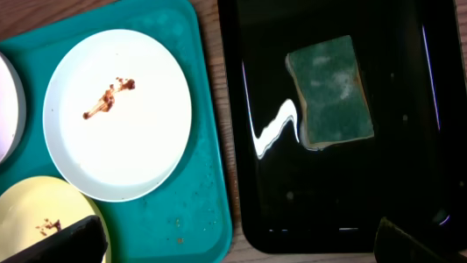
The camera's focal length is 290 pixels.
Operator: With col = int(2 * x / width), which index would the green sponge get, column 1 or column 0?
Robot: column 1
Operator: As a diptych made by cutting this image in two, which panel shows the green sponge, right or left?
Robot: right
